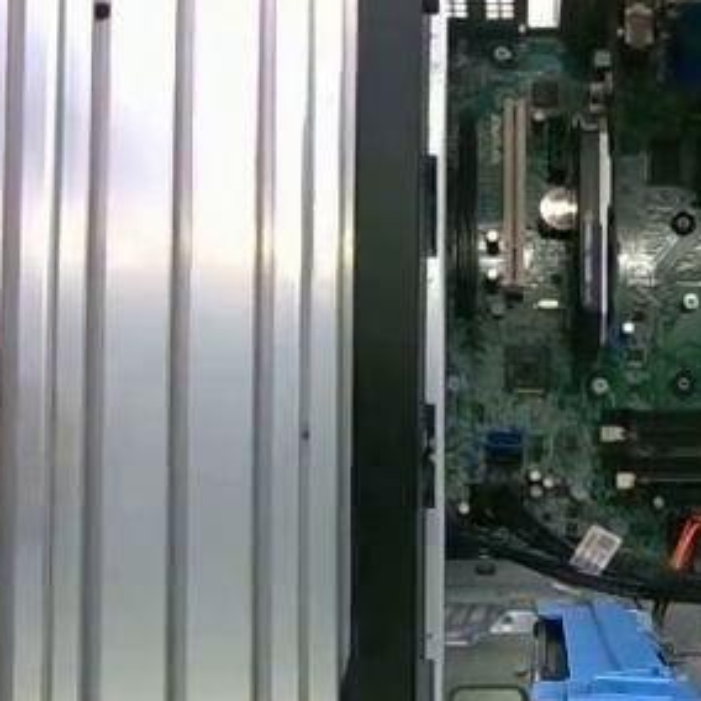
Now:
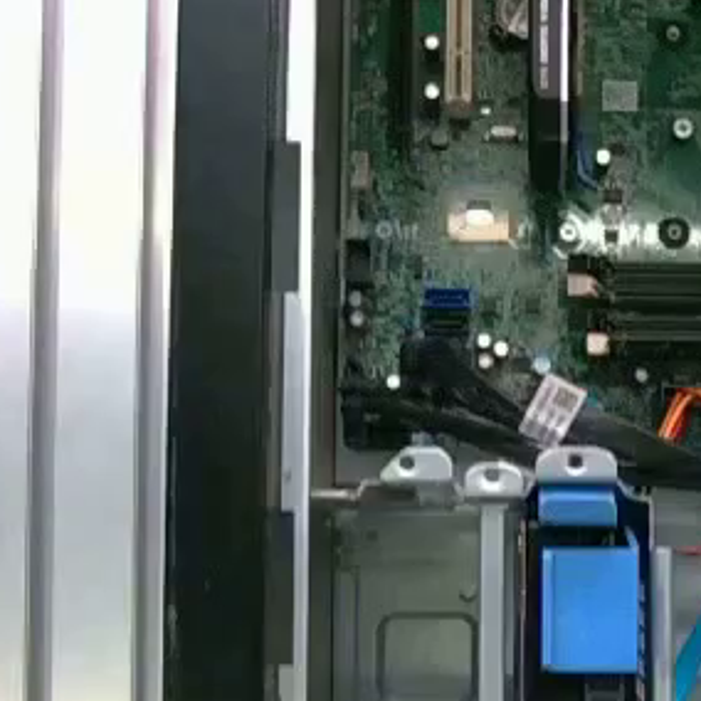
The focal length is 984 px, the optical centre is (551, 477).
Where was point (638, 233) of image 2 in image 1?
[655, 385]
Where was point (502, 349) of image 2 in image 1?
[549, 481]
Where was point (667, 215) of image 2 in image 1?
[678, 370]
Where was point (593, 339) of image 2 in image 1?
[622, 477]
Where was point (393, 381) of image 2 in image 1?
[464, 508]
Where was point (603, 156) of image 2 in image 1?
[629, 327]
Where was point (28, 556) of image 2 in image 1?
[164, 637]
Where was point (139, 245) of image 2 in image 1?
[253, 386]
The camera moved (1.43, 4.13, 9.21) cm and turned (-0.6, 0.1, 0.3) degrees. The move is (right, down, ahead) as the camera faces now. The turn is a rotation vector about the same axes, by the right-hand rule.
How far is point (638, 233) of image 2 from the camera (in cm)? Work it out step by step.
Same point in image 1: (655, 385)
Lens distortion: small
Without the rotation = (655, 385) rotated by (0.6, -0.1, -0.3) degrees = (653, 374)
Disparity in y = 374 - 233 = 141 px
Pixels from centre = 374 - 477 = -103 px
Depth = (focal length * move down - pixels from centre * move ahead) / disparity = (984 * 4.13 - (-103) * 9.21) / 141 = (4063.92 - (-948.63)) / 141 = 5012.55 / 141 = 35.6 cm
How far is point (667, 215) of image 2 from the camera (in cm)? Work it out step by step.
Same point in image 1: (678, 370)
Lens distortion: small
Without the rotation = (678, 370) rotated by (0.6, -0.1, -0.3) degrees = (676, 359)
Disparity in y = 359 - 215 = 144 px
Pixels from centre = 359 - 477 = -118 px
Depth = (focal length * move down - pixels from centre * move ahead) / disparity = (984 * 4.13 - (-118) * 9.21) / 144 = (4063.92 - (-1086.78)) / 144 = 5150.7 / 144 = 35.8 cm
